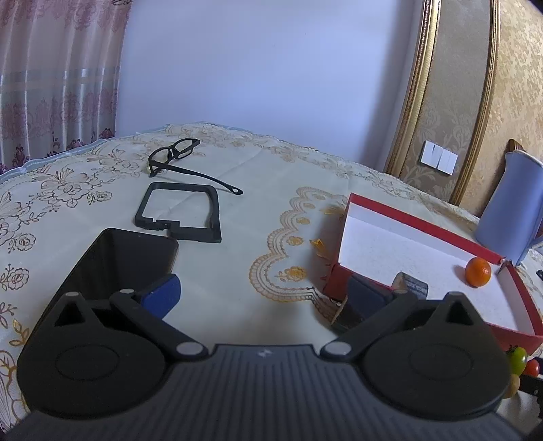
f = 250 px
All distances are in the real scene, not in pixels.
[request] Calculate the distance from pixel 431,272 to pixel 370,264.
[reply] 3.8 in
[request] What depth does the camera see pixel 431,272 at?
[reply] 10.4 in
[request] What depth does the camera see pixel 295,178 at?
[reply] 17.9 in
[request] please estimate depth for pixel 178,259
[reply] 8.3 in
